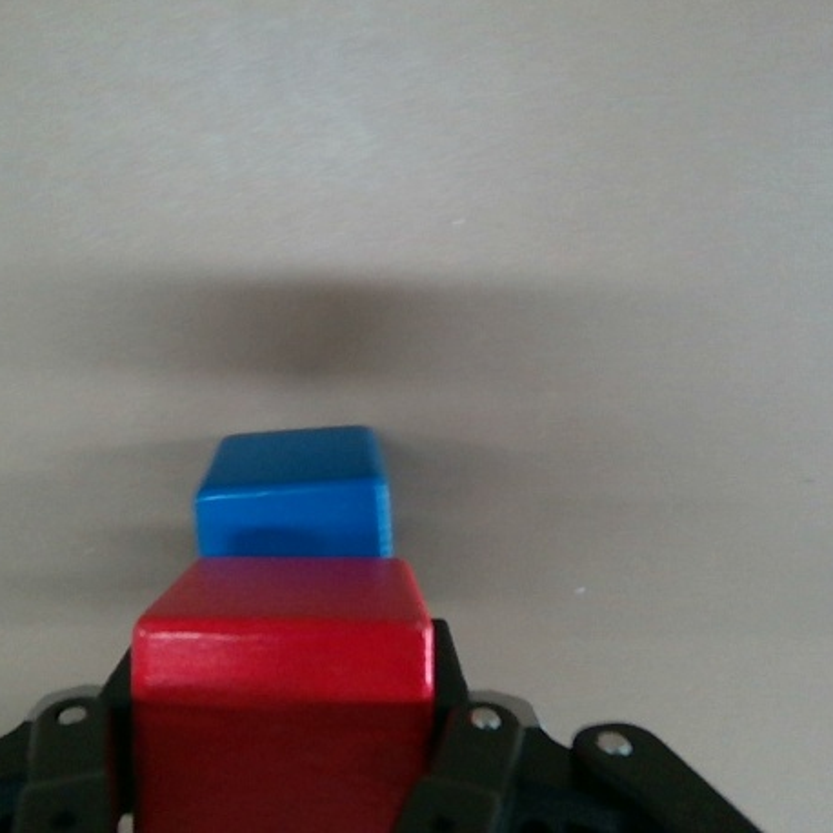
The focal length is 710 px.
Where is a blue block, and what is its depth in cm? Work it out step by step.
Pixel: (293, 491)
Endpoints: (197, 491), (388, 491)
Apparent size = 388 - 197 = 191 px
Real size ≈ 4.9 cm
Distance from the camera = focal length * real size / apparent size = 710 * 4.9 / 191 = 18.2 cm
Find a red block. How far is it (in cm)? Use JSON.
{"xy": [282, 690], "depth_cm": 11.7}
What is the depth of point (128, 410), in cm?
22.1
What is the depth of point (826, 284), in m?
0.220
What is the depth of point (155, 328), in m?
0.215
